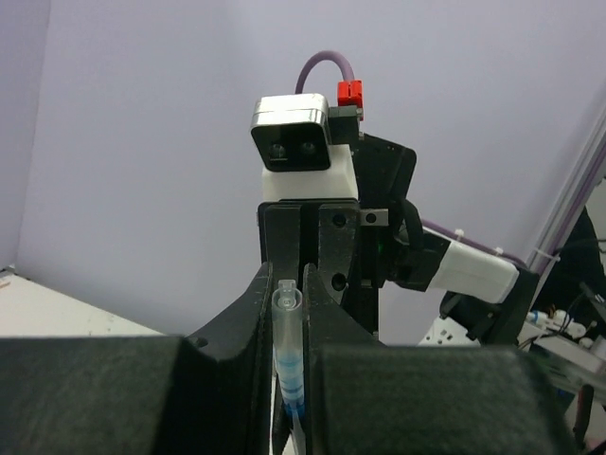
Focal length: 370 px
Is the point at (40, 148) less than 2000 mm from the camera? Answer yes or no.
yes

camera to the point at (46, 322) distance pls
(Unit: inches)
26.1 in

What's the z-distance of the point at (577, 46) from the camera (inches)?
23.6 in

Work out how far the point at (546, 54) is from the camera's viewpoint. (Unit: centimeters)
60.8 cm

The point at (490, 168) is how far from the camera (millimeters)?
664 mm

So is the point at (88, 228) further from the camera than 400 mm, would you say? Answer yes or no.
yes

